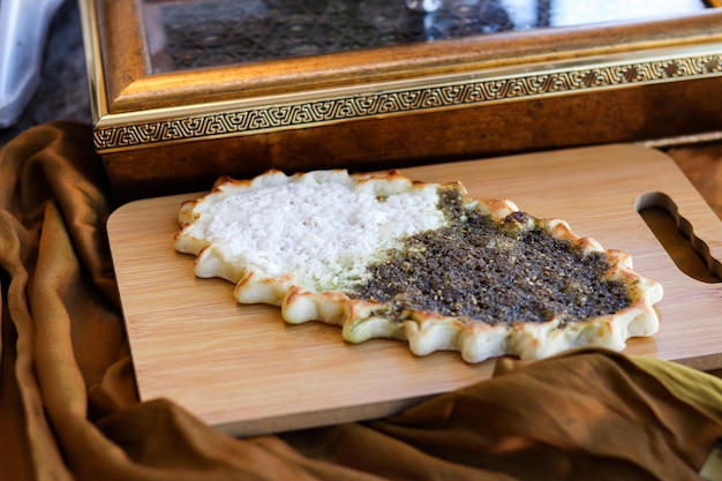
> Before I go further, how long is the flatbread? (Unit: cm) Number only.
23.5
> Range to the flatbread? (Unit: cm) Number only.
72.6
